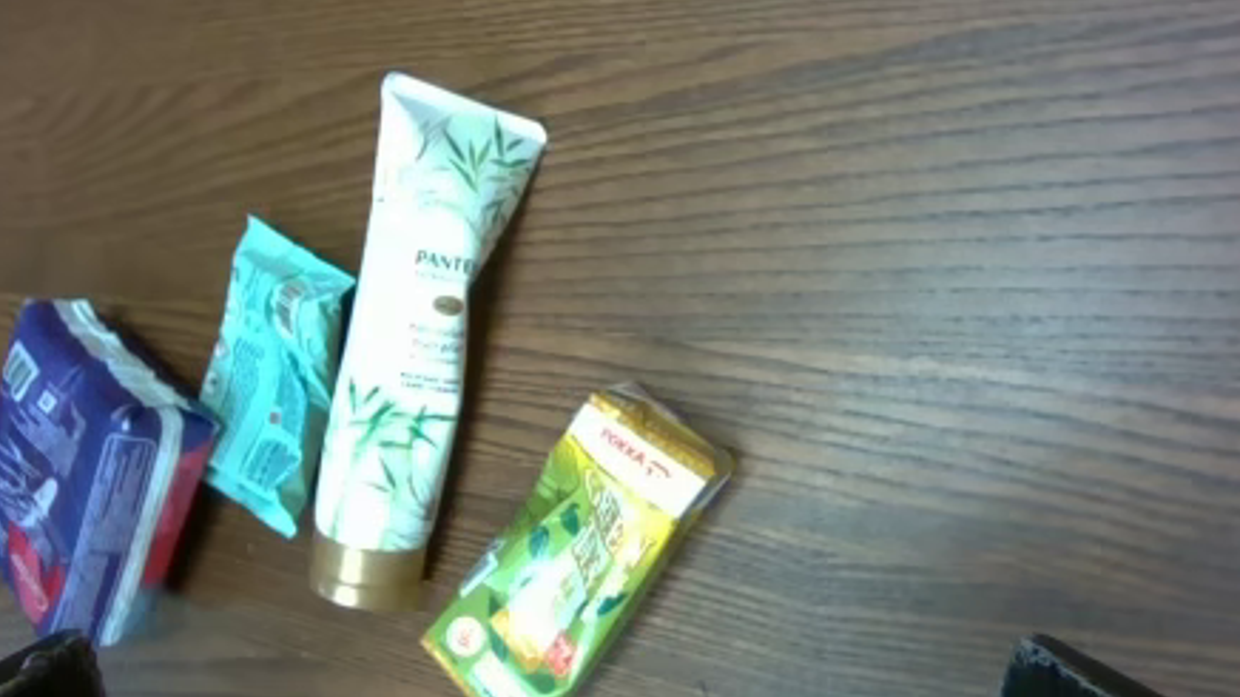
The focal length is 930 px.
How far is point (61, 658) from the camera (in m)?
0.088
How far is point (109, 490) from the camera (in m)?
0.409
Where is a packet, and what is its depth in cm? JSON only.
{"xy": [558, 581], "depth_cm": 33.9}
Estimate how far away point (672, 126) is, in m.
0.376
